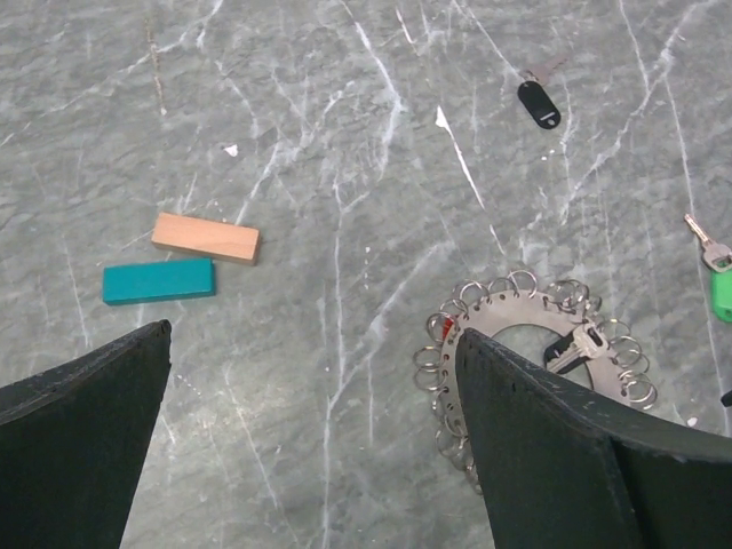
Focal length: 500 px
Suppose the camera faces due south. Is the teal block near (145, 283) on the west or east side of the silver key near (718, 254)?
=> East.
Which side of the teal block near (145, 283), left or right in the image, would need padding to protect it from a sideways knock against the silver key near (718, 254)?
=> Right.
